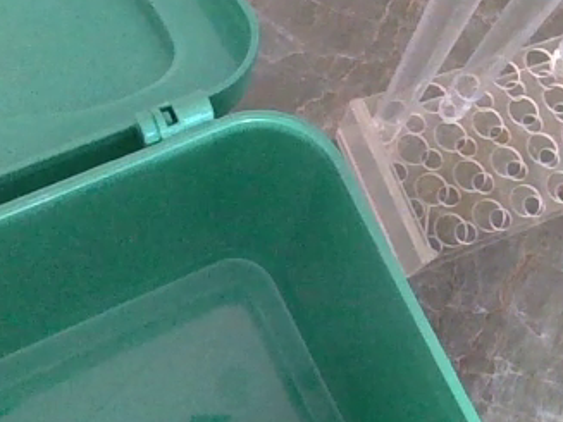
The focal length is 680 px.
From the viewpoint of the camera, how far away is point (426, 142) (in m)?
0.30

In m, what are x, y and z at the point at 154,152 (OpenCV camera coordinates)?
(-0.032, -0.014, 0.174)

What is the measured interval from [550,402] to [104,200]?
0.22 meters

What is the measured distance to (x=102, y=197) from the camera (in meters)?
0.18

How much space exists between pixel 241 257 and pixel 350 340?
8.0 cm

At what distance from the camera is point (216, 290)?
0.29 meters

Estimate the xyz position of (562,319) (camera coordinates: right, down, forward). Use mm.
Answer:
(131, 50, 305)

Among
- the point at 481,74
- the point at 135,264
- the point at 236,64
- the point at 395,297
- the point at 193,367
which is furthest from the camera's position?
the point at 481,74

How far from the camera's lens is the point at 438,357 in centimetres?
16.6

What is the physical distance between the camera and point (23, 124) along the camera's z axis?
194 mm

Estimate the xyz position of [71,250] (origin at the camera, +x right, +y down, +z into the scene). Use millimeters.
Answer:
(-61, 12, 202)

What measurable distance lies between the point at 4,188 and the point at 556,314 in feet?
0.80

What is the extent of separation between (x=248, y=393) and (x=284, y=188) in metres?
0.11

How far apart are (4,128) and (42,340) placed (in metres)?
0.11

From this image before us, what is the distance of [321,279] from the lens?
23.1cm

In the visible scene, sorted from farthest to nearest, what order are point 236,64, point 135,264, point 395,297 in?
1. point 135,264
2. point 236,64
3. point 395,297

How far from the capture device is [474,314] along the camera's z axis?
0.30 m

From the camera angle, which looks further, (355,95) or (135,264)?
(355,95)

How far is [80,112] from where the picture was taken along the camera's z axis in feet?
0.65

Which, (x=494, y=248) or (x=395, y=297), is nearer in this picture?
(x=395, y=297)

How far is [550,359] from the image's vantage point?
29.9 centimetres

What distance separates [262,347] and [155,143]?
13.3cm

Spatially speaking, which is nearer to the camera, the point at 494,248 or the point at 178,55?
the point at 178,55
